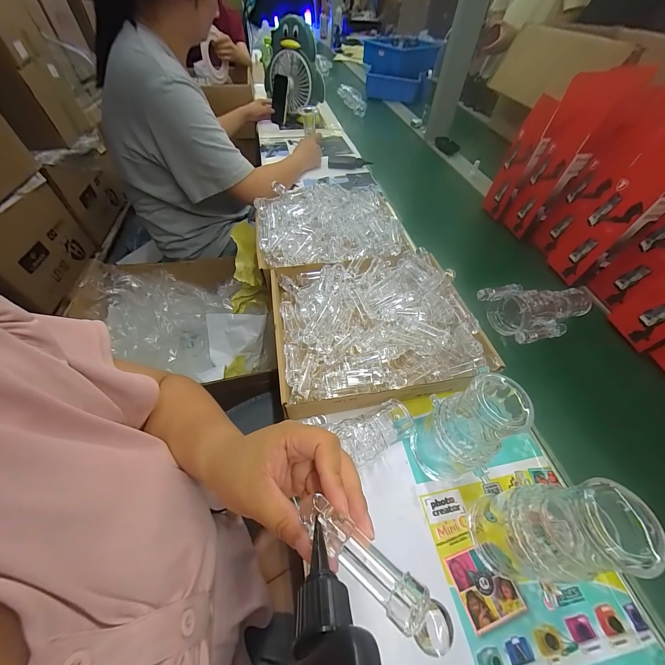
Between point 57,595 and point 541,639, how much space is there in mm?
409

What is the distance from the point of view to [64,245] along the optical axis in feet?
4.756

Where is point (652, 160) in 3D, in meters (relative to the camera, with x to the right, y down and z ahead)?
(0.515, -0.277, 0.453)

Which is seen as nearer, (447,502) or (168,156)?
(447,502)

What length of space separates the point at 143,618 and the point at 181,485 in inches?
3.51

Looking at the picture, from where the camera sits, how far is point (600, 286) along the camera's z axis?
57.0cm

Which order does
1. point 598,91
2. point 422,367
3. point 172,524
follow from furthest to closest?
point 598,91 > point 422,367 > point 172,524

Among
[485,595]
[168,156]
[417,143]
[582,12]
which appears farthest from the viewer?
[582,12]

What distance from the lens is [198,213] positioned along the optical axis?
2.684 feet

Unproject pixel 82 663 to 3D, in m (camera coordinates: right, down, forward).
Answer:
(-0.142, 0.187, 0.159)

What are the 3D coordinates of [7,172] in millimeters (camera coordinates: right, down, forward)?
(-1394, -688, 1205)

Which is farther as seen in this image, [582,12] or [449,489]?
[582,12]

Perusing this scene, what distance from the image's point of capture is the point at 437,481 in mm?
358

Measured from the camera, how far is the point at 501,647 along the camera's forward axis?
27.1 cm

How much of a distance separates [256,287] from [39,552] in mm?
651

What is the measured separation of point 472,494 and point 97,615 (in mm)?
365

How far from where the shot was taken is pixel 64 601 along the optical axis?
0.165 meters

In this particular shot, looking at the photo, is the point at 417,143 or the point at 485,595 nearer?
the point at 485,595

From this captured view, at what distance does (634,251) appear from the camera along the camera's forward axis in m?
0.515

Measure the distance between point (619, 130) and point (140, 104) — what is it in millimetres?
953

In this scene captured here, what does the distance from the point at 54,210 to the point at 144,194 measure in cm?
112.5

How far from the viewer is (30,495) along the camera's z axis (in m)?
0.170

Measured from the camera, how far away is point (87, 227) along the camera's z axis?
1.582m
